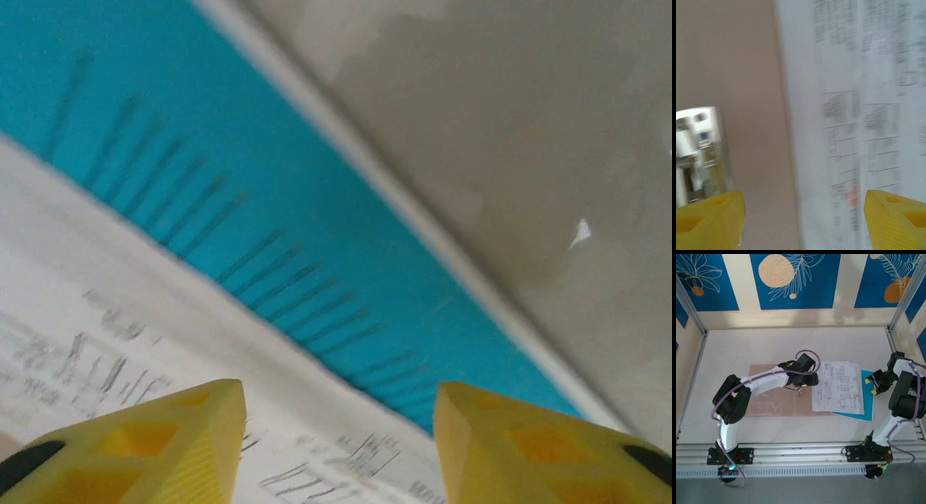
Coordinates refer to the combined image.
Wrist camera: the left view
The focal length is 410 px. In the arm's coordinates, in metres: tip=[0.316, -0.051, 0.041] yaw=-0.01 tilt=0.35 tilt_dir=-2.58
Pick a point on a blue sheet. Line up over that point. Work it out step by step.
Blue sheet: at (263, 210)
Where the gripper would land: (366, 322)
Error right in the image: about -0.027 m
Error up in the image: about 0.032 m
Image right, in the arm's axes = (cos(yaw), sin(yaw)) = (cos(-0.01), sin(-0.01)) = (1.000, -0.010)
Image up, in the arm's axes = (-sin(yaw), cos(yaw)) = (0.010, 1.000)
Move = error right * image right + error up * image up = -0.027 * (1.000, -0.010) + 0.032 * (0.010, 1.000) = (-0.027, 0.032) m
Target = tip + move = (0.316, -0.051) + (-0.027, 0.032) = (0.289, -0.019) m
Distance to move = sqrt((-0.027)^2 + 0.032^2) = 0.042 m
Lined up before moving (within 0.02 m)? 0.042 >= 0.02, so no
